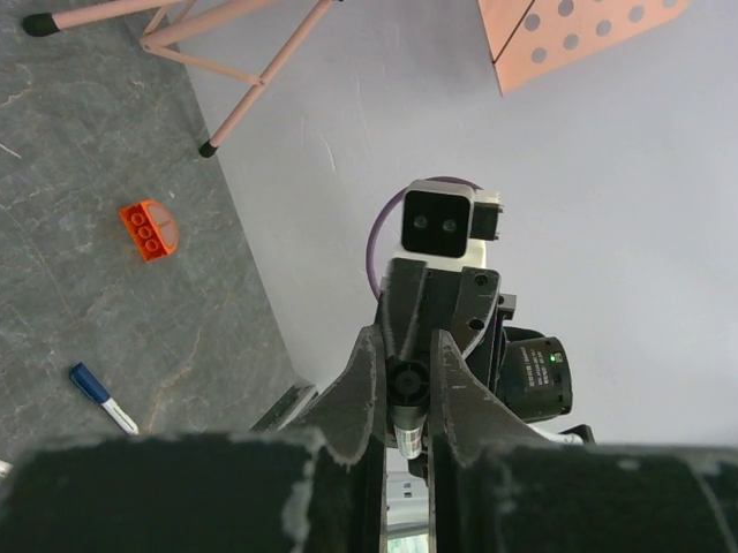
Is point (x=156, y=192) in excess of 140 cm from the lens? Return a boolean. -> false
Give me the direct distance from point (x=625, y=280) to point (x=57, y=509). (Unit: cm) Round it. Leave out the unit. -> 83
Say which is nearer to the lens: point (x=260, y=47) or point (x=57, y=509). -> point (x=57, y=509)
